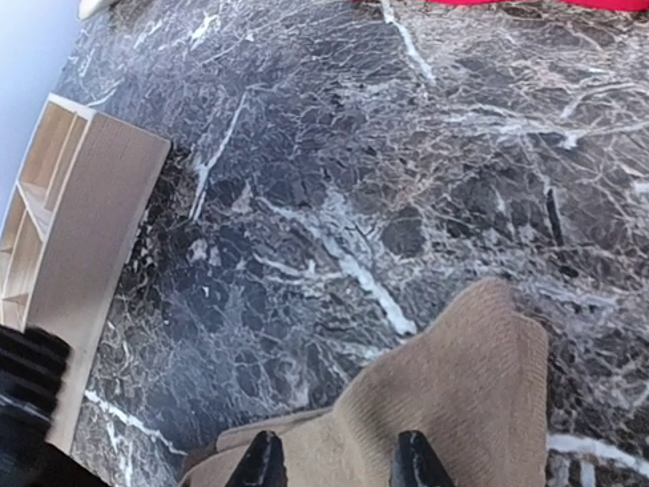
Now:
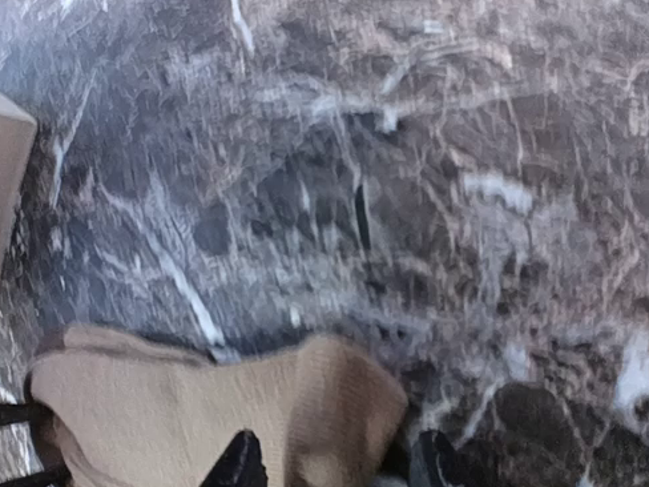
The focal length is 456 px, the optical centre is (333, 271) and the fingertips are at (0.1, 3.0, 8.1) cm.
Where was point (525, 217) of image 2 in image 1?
out of view
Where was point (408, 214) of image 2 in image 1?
[592, 212]
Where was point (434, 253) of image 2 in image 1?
[615, 241]
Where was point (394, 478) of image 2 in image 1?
[585, 437]
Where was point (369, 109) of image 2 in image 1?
[551, 130]
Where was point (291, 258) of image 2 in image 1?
[489, 251]
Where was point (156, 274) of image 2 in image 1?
[334, 274]
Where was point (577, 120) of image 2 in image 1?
out of view
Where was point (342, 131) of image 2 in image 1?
[529, 146]
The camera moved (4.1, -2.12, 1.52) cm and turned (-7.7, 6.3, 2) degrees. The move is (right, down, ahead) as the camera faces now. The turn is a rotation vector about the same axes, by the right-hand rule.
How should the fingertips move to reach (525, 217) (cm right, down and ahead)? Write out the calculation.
Same point in image 1: out of view, so can't triangulate
Estimated depth: about 8.6 cm
Right of the camera: about 3.9 cm
Down from the camera: about -1.1 cm
From the fingertips = (right, down, depth) - fingertips = (3.9, -1.1, 8.6) - (0.1, 3.0, 8.1) = (3.8, -4.1, 0.5) cm
Between the fingers? no
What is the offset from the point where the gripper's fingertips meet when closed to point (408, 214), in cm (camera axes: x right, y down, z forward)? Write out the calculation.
Same point in image 1: (592, 212)
Lens distortion: too large to triangulate
Estimated depth: about 9.9 cm
Right of the camera = (x - centre x) * depth / focal length = (408 - 333) * 9.9 / 456 = 1.6 cm
Down from the camera = (y - centre y) * depth / focal length = (214 - 271) * 9.9 / 456 = -1.2 cm
From the fingertips = (right, down, depth) - fingertips = (1.6, -1.2, 9.9) - (0.1, 3.0, 8.1) = (1.5, -4.2, 1.8) cm
Between the fingers? no
